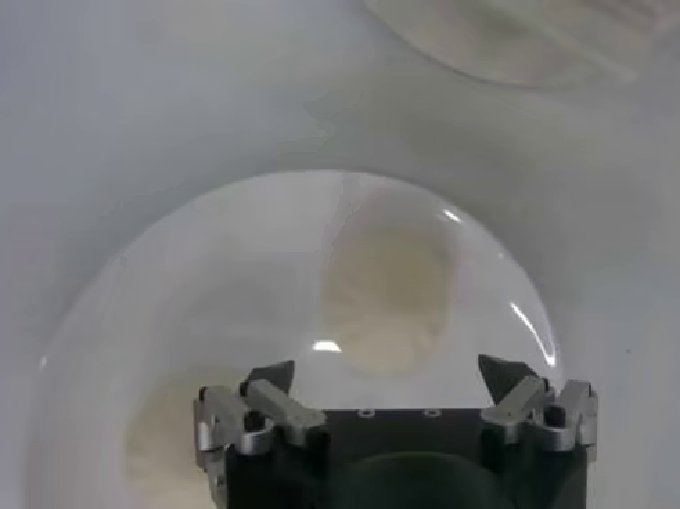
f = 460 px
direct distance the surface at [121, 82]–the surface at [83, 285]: 11.5 centimetres
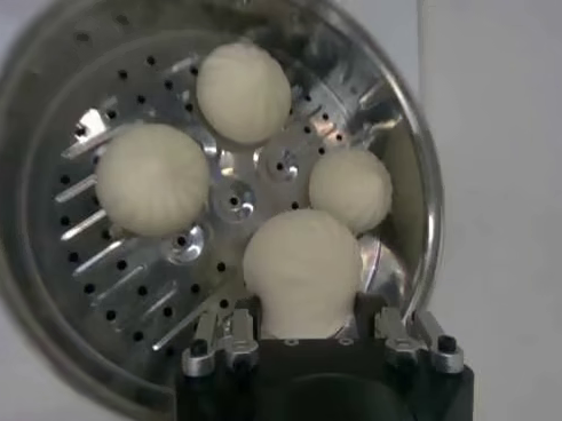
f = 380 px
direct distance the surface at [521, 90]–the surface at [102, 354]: 54.6 centimetres
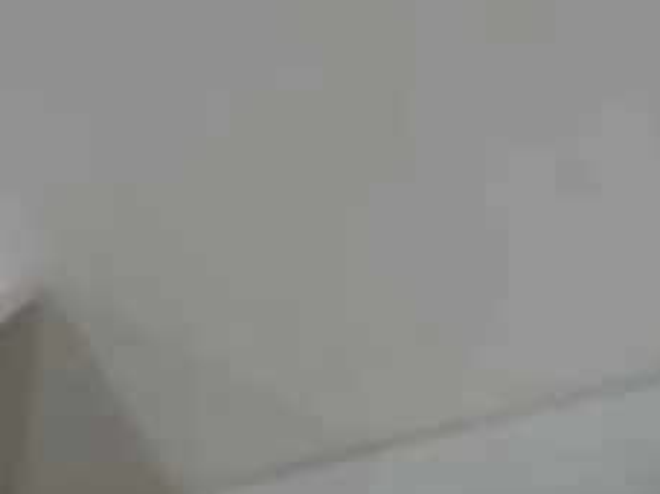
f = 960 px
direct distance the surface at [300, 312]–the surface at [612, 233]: 23.4 centimetres
